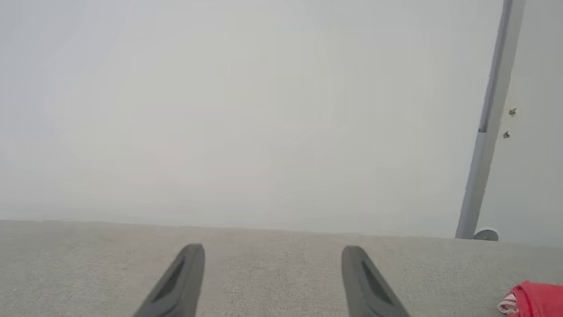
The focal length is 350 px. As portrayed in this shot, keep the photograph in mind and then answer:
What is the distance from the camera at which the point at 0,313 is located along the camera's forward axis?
0.31 metres

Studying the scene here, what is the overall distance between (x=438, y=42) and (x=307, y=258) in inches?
14.78

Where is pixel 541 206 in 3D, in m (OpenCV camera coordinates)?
(0.475, 0.088, 0.640)

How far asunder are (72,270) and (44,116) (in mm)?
390

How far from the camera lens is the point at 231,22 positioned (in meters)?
0.56

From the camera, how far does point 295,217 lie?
64.9 cm

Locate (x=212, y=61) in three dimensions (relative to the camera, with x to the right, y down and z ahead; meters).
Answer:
(-0.113, -0.155, 0.576)

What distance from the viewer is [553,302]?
26.5cm

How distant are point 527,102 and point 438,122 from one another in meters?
0.15

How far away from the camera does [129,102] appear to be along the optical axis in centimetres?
61.2

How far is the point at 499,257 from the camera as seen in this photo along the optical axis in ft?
1.30

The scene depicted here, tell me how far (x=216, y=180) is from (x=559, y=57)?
0.58 metres

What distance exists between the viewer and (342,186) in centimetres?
62.1

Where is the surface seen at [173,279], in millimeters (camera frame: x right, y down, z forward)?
(-28, 32, 88)

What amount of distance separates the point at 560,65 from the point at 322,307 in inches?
21.28

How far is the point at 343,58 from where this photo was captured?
1.821ft

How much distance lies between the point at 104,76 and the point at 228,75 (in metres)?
0.22

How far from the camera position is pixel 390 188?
611 mm
